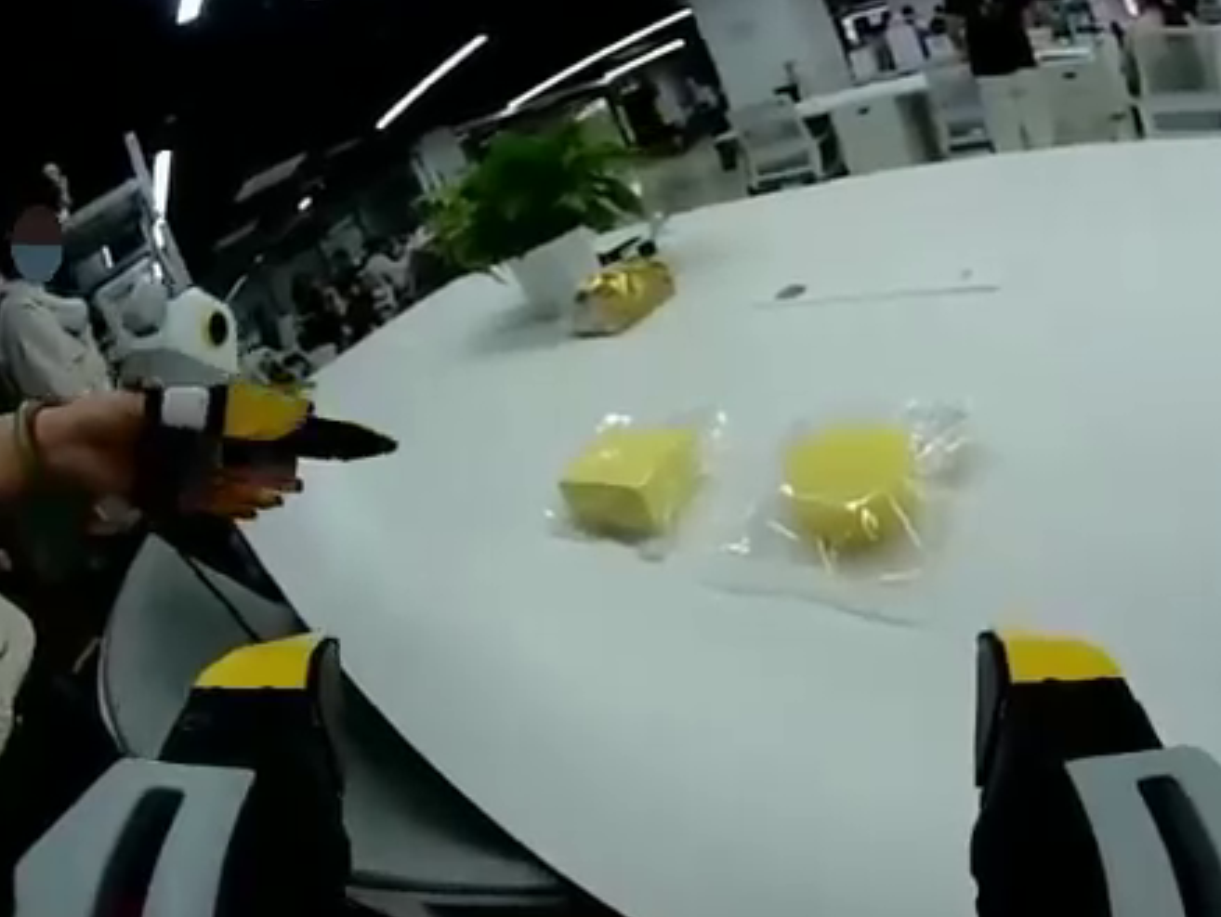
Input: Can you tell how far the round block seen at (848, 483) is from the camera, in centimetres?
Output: Around 30.9 cm.
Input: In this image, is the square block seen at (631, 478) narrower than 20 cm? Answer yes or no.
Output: Yes.
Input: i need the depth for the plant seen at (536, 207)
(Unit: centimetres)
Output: Around 89.7 cm.
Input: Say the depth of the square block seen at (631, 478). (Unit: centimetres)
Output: Around 39.4 cm.
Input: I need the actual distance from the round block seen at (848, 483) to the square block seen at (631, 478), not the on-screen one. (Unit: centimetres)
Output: Around 15.0 cm.
